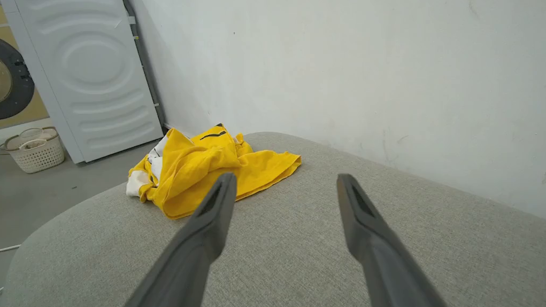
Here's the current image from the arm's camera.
- What's the spatial distance between the surface at (x=217, y=13) and the surface at (x=112, y=162)?
- About 113.8 centimeters.
- Tell me the distance from the viewpoint to the white wall at (x=374, y=36).
- About 48.1 centimeters.
- Could you tell me how far apart the surface at (x=243, y=233) and the pale woven basket at (x=35, y=150) really are?
- About 173.1 centimeters.
